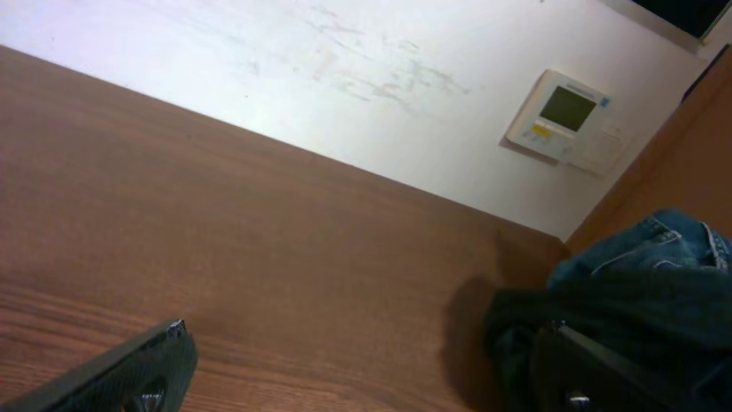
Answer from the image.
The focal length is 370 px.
Q1. How deep is the cloth @ (638, 293) relative to the fingertips, in the gripper's pointing direction in inches?
A1. Looks like 6.4 in.

Q2. From the wrist camera view, is the cloth @ (638, 293) on the gripper's left side?
A2. Nope

